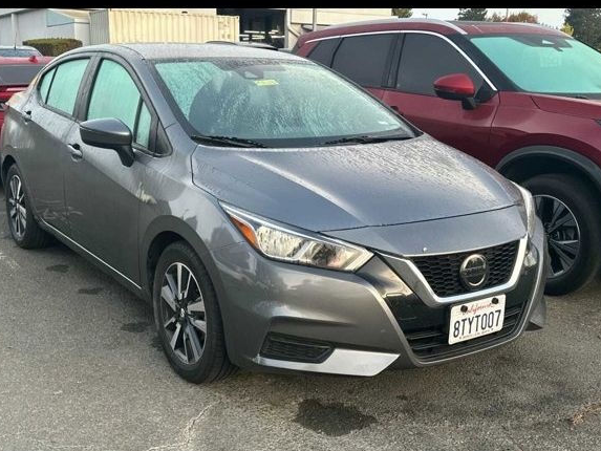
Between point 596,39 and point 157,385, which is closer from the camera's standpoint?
point 157,385

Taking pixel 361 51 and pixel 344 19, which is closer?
pixel 361 51

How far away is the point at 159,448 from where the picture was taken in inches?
109

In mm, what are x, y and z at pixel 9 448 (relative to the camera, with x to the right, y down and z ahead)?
(-1158, 888, 2724)

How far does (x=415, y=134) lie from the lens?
4.06 m

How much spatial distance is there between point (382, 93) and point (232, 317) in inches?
129

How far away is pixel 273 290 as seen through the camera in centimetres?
277

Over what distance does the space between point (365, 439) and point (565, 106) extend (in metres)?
2.76

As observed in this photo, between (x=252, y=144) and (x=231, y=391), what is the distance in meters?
1.21

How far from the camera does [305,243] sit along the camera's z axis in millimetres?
2793

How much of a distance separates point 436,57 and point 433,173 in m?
2.33

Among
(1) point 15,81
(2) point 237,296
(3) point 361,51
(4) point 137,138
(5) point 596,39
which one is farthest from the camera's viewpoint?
(5) point 596,39

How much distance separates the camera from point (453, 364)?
354cm

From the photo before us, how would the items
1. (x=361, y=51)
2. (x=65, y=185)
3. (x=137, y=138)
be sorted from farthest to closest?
(x=361, y=51)
(x=65, y=185)
(x=137, y=138)

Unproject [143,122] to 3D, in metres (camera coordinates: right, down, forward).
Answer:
(-0.84, -0.55, 3.67)

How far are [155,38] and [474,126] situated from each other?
25031mm

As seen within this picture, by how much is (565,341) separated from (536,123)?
4.91ft

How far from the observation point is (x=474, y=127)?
194 inches

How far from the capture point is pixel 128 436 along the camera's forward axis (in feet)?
9.29

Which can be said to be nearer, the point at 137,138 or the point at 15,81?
the point at 137,138

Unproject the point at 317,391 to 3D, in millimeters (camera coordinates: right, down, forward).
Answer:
(79, 782, 3243)

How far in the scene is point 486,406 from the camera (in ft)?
10.3

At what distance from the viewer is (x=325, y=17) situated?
36192 mm
